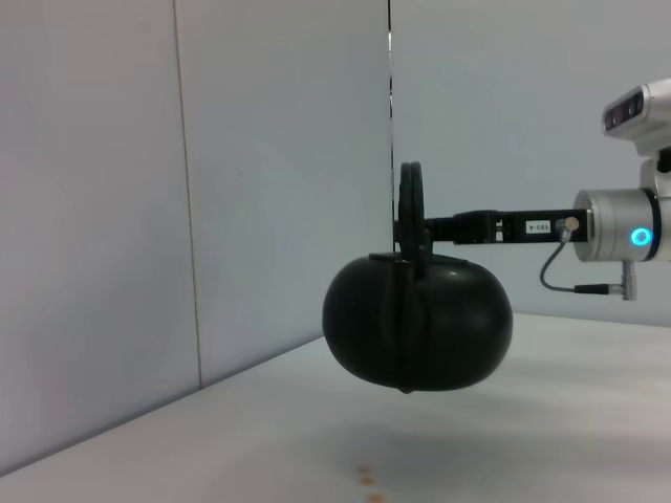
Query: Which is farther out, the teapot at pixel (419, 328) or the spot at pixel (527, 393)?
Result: the spot at pixel (527, 393)
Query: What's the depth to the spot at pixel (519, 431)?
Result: around 50.6 centimeters
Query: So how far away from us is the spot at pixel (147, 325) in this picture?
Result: around 59.0 centimeters
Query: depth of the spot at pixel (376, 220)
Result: around 91.9 centimeters
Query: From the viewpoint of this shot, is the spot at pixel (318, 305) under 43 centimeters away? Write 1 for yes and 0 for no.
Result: 0
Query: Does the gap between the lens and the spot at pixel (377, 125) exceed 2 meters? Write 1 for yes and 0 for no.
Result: 0
